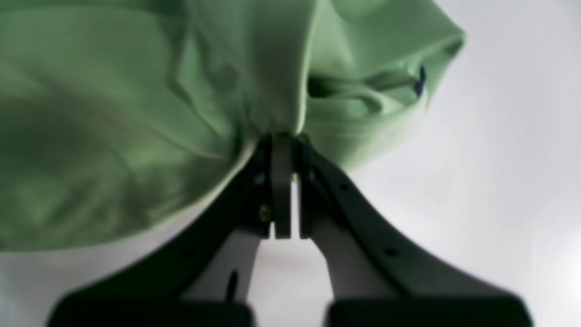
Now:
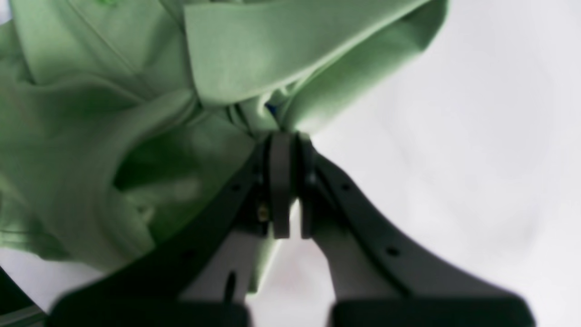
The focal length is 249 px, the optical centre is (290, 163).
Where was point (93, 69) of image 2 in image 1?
out of view
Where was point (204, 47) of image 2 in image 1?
out of view
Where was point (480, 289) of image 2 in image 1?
on the gripper
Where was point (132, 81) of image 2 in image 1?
out of view
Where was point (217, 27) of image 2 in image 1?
out of view
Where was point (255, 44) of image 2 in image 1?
out of view
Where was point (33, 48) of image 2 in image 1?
out of view
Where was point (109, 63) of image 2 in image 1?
out of view
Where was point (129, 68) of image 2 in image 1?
out of view
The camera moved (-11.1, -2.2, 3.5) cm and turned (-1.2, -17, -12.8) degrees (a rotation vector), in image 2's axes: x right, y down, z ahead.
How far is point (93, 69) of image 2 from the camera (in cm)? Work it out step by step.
In image 1: out of view, so can't triangulate
Depth ≈ 12.1 cm
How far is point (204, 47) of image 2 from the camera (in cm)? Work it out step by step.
In image 1: out of view, so can't triangulate
Depth ≈ 11.9 cm
